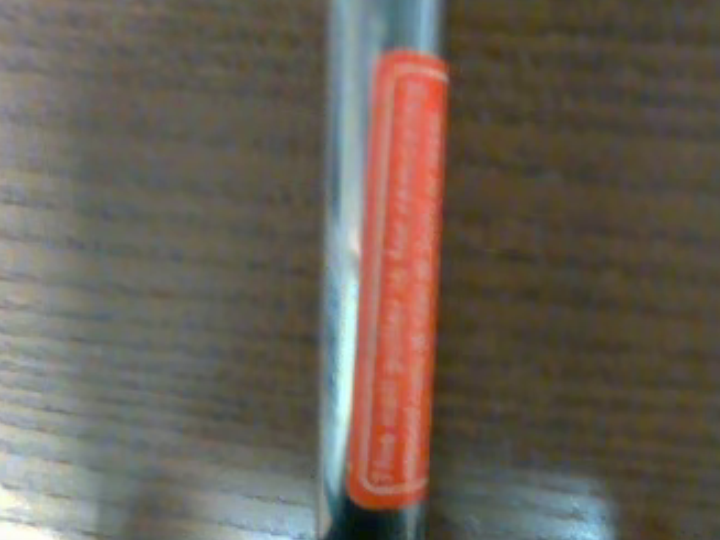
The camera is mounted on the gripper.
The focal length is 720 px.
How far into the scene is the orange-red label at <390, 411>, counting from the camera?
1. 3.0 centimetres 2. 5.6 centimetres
2

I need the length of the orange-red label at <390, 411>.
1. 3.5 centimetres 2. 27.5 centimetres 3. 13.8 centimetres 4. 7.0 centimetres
1

